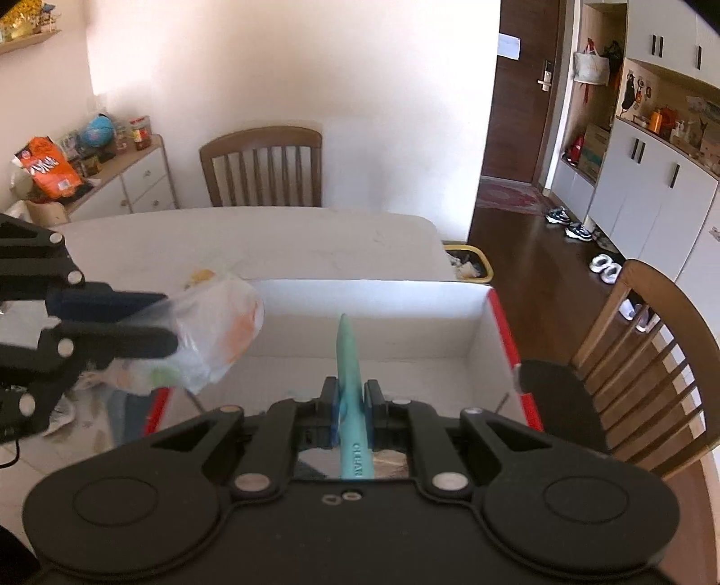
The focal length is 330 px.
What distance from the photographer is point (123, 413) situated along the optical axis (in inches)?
12.21

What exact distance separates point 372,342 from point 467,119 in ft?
3.48

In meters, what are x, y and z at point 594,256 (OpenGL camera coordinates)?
(1.692, 0.362, -1.888)

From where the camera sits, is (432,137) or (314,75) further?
(432,137)

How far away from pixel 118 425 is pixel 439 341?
381 millimetres

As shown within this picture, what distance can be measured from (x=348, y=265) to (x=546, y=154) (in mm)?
2856

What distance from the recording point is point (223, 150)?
1050mm

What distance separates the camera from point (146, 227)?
0.62 metres

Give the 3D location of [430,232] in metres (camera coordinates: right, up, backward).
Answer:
(0.138, 0.134, -0.580)

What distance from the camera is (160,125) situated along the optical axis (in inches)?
41.92

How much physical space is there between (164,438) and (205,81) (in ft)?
4.41

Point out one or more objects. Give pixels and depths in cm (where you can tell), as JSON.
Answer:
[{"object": "clear plastic bag", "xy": [216, 333]}, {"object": "table", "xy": [270, 234], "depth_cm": 57.2}, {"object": "open white box", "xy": [477, 324], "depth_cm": 33.5}]

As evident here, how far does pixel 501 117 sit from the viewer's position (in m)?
2.29

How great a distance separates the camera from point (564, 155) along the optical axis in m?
2.17

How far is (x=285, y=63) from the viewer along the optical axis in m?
0.93

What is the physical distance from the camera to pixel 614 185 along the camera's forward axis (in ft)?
5.25

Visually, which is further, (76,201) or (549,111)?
(549,111)

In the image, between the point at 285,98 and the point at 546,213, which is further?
the point at 546,213
